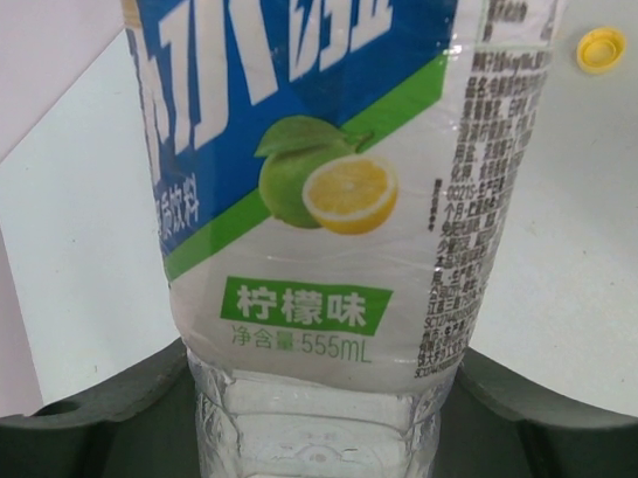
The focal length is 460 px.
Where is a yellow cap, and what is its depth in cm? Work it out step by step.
Position in the image: (600, 50)
Endpoints: (601, 27), (601, 73)
Size in pixels = 73 − 27 = 46 px
Real size ≈ 3.4 cm
Distance = focal length × real size ÷ size in pixels = 460 × 3.4 ÷ 46 = 34.0 cm
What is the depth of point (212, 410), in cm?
9.5
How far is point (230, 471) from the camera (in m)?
0.099
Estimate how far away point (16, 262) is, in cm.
63.4
